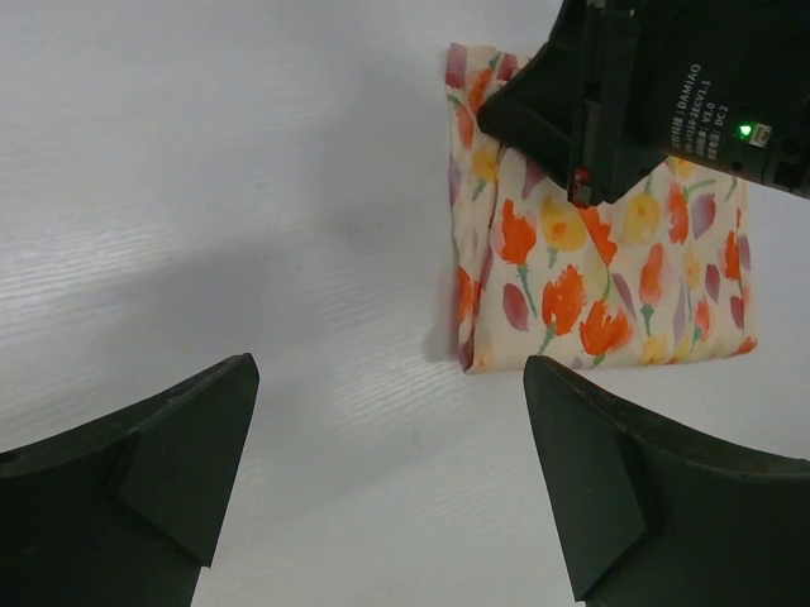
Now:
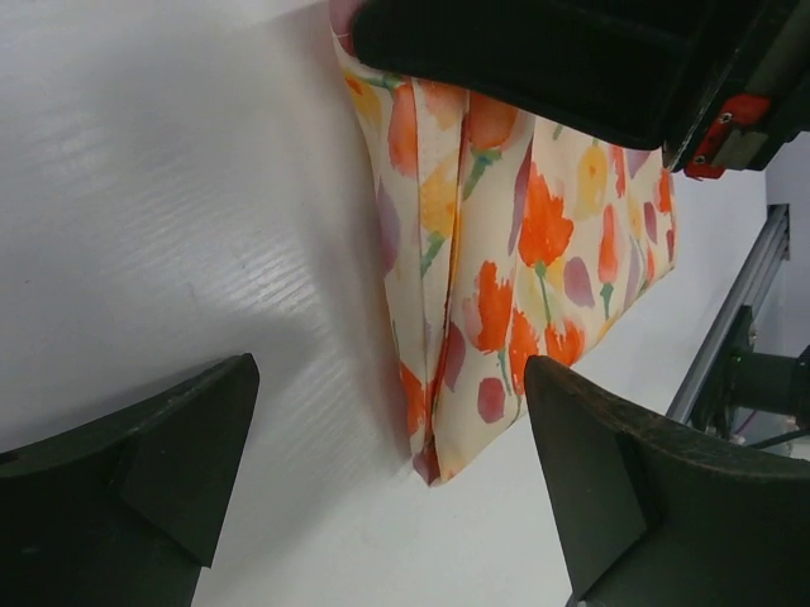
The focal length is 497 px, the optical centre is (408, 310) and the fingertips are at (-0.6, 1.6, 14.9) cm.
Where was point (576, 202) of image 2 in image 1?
[621, 231]
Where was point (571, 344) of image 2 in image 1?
[616, 329]
